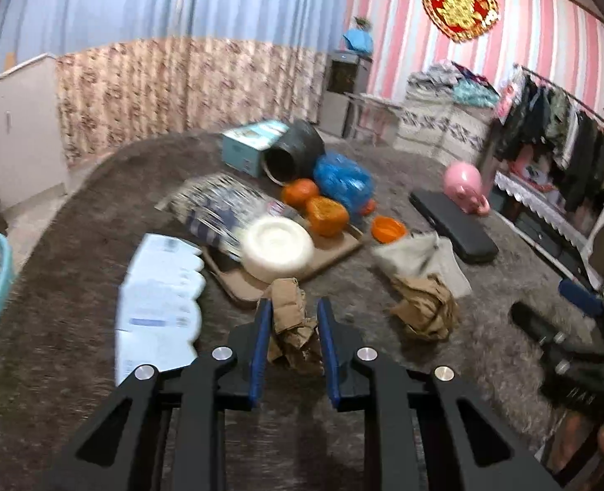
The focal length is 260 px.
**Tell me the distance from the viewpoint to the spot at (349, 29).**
205.9 centimetres.

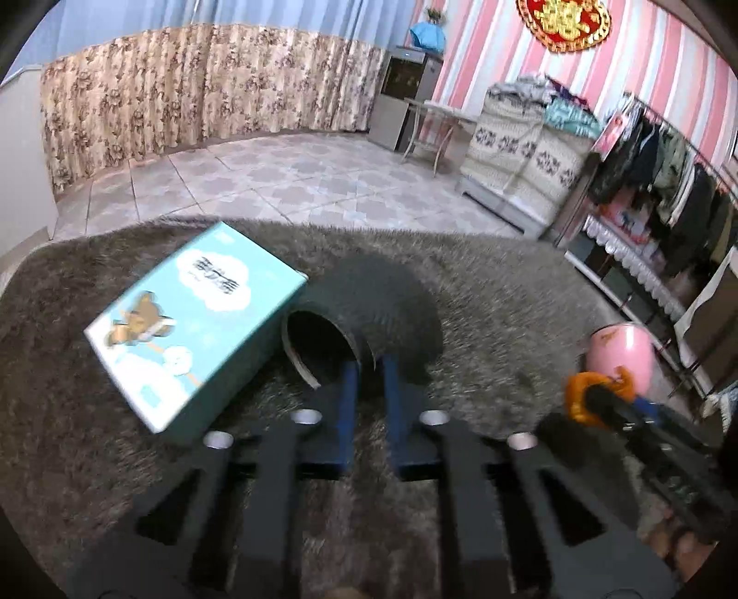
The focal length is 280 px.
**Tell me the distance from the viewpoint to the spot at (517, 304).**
24.2 centimetres.

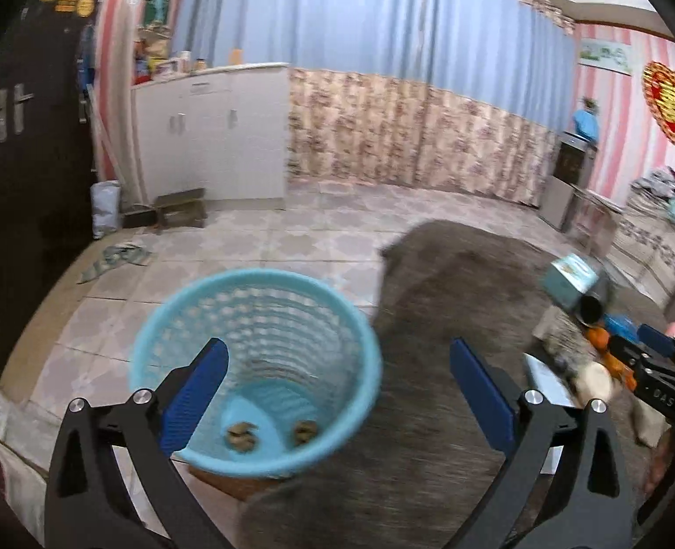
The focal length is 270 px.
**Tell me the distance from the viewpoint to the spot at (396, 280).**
39.6 centimetres.

